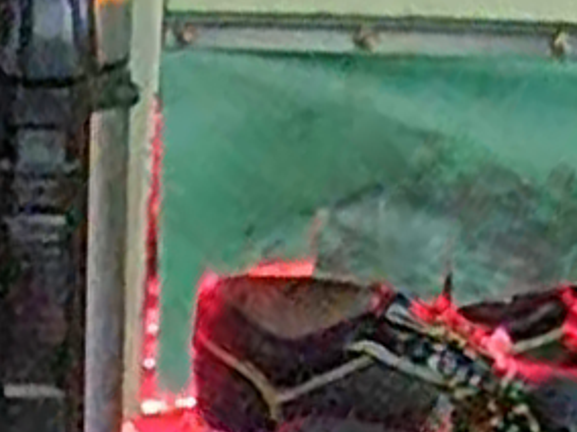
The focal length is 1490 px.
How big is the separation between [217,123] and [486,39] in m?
0.17

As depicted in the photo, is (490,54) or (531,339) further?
(531,339)

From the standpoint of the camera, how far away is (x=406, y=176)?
0.87 meters

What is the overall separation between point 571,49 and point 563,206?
0.09m

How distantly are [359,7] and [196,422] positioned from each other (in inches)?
10.89

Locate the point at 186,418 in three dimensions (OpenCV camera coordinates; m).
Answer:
(-0.063, 0.124, 0.909)

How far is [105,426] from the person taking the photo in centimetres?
68.9

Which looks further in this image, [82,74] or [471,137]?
[471,137]

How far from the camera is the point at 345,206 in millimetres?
851

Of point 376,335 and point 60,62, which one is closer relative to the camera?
point 60,62

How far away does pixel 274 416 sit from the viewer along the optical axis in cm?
87.0

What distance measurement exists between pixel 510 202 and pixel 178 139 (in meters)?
0.20

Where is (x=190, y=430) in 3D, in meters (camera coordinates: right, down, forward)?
(-0.060, 0.132, 0.909)

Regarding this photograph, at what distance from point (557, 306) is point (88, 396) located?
418 millimetres

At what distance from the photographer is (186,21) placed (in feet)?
2.62

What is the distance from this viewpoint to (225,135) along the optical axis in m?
0.81

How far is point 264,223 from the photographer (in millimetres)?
824

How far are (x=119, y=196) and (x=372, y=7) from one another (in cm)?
20.2

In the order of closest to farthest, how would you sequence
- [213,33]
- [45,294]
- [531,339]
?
1. [45,294]
2. [213,33]
3. [531,339]

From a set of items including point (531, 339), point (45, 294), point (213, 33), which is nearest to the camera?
point (45, 294)

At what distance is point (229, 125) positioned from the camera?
31.95 inches

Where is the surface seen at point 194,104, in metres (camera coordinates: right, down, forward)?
(-0.051, -0.061, 0.818)

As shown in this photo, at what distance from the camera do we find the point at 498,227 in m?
0.87
